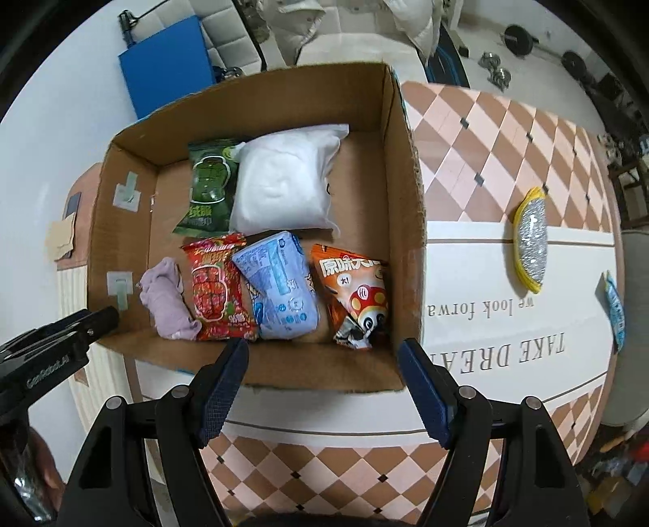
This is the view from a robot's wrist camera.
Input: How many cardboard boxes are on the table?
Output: There is one cardboard box on the table.
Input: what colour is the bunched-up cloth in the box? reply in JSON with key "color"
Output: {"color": "light purple"}
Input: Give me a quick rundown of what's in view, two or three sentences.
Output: An open cardboard box sits on a table with a brown and white checked pattern, holding several snack-style packets, a white plastic pouch and a bunched-up lilac cloth. A silver and yellow oval item and a small blue packet lie on the table to the right of the box. Black gripper jaws reach in from the bottom, and there are dumbbells and a barbell on the floor at the top right.
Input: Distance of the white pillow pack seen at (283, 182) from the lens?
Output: 20.7 cm.
